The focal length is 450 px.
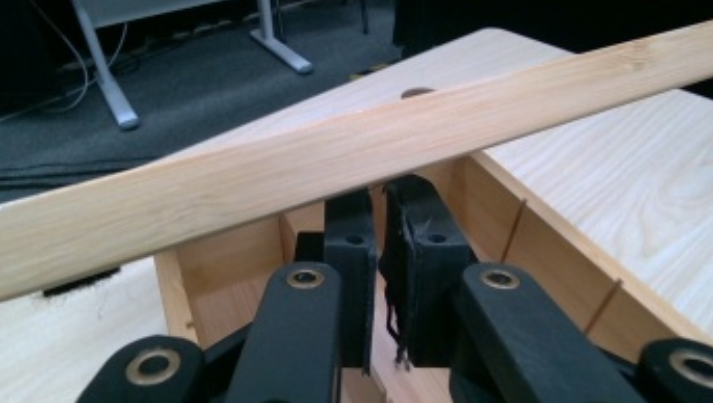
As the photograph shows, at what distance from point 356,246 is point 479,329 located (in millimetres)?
24

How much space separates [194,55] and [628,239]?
212.2cm

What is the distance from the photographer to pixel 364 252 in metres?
0.080

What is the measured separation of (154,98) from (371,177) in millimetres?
1926

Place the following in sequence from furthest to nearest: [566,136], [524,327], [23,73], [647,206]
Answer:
[23,73]
[566,136]
[647,206]
[524,327]

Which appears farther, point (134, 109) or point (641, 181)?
point (134, 109)

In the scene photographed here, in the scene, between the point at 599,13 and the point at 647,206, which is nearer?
the point at 647,206

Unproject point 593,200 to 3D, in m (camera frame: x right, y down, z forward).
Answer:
(0.206, -0.001, 0.402)

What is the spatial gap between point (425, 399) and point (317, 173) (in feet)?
0.735

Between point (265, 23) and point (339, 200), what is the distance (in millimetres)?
2186

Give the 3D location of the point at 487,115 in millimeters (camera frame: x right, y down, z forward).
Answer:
(27, -18, 95)

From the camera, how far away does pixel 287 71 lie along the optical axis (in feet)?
6.449

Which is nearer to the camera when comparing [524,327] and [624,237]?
[524,327]

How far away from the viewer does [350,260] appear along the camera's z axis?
0.080 m

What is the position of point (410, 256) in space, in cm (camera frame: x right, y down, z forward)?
(0.9, 1.0, 8.1)

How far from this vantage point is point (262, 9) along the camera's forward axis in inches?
79.98

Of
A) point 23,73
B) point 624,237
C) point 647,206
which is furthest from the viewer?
point 23,73

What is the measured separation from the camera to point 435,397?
0.268 m

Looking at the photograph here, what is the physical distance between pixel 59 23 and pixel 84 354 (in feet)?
6.560

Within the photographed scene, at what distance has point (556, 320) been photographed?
0.214 ft

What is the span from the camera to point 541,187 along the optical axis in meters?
0.413

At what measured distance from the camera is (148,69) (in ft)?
6.458

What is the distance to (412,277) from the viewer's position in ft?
0.265
